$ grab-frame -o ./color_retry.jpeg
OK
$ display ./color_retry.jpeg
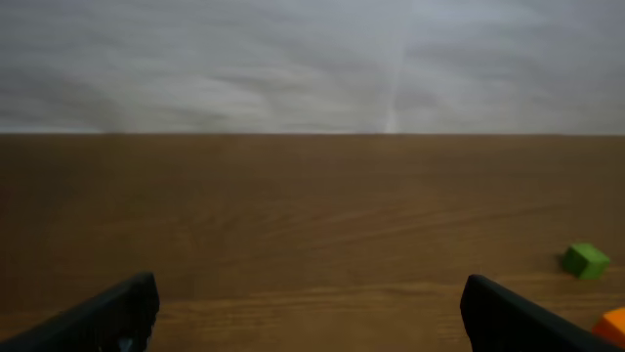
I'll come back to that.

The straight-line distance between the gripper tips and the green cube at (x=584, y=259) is 38.6 cm.
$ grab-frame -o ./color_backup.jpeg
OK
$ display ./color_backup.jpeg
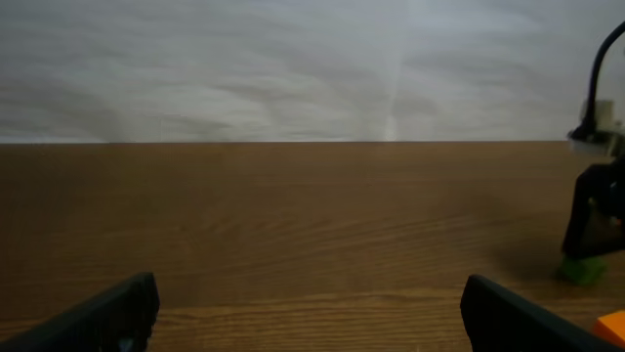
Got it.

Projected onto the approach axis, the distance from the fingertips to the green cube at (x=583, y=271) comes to 20.4 cm.
